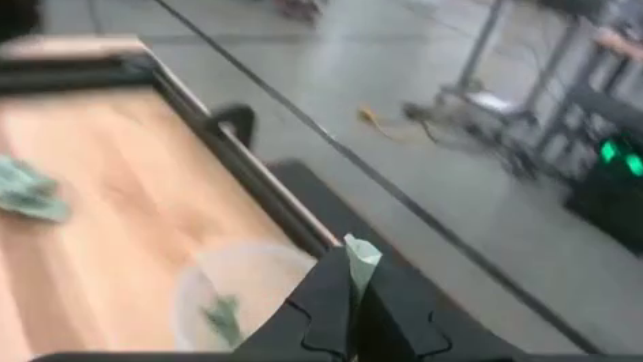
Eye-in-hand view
- What is the distance between the camera and point (545, 106)? A rough figure will do.
- Approximately 290 centimetres.
- Camera distance of point (113, 158)? A rough figure will do.
- About 46 centimetres from the camera.
- How far is it from point (545, 106) over to point (556, 63)? A rough figure will do.
- They're about 28 centimetres apart.
- What's the 3D distance point (597, 281) to point (34, 249)? A rough figure will do.
- ~221 centimetres
- between point (34, 249) and point (556, 63) which is further from camera
- Point (556, 63).
- camera to point (559, 327) distance pls
A rough figure will do.
- Point (559, 327) sits about 168 centimetres away.
- what depth is point (628, 321) at
A rough figure will do.
- 180 centimetres or so.
- In this picture, how far from the camera is point (597, 281)? A rough figure will do.
- I'd say 197 centimetres.
